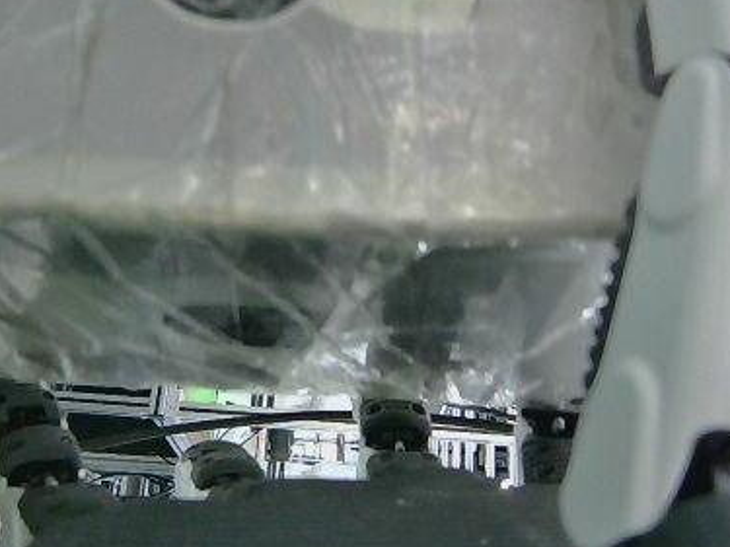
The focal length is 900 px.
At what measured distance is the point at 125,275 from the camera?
15.7cm

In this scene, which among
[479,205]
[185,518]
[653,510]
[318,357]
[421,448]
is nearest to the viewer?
[653,510]

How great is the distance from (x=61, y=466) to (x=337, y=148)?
95 mm

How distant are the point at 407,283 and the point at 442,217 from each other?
0.019 metres

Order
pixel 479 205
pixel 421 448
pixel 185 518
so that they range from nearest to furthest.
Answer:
pixel 185 518 → pixel 479 205 → pixel 421 448

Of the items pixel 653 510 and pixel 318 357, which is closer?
pixel 653 510

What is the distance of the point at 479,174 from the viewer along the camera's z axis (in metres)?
0.142

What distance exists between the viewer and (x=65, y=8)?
146 mm

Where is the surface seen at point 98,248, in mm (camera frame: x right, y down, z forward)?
(-44, -4, 148)

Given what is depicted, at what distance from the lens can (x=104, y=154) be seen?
5.55 inches

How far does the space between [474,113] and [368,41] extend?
21 millimetres

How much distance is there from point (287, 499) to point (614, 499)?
1.69 inches

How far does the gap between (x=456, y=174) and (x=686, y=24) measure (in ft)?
0.159

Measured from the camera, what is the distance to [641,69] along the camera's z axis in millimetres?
139

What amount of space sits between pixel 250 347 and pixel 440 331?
4.0cm

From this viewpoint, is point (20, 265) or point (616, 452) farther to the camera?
point (20, 265)

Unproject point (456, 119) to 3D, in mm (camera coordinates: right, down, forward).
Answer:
(15, -25, 144)

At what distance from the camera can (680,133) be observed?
0.097 meters

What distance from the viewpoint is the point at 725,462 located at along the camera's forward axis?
0.090m

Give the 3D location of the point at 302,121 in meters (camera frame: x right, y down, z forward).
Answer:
(-0.010, -0.024, 0.143)

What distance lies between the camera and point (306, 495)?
119mm

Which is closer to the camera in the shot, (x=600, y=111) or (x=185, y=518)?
(x=185, y=518)

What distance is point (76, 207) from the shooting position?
0.453 feet
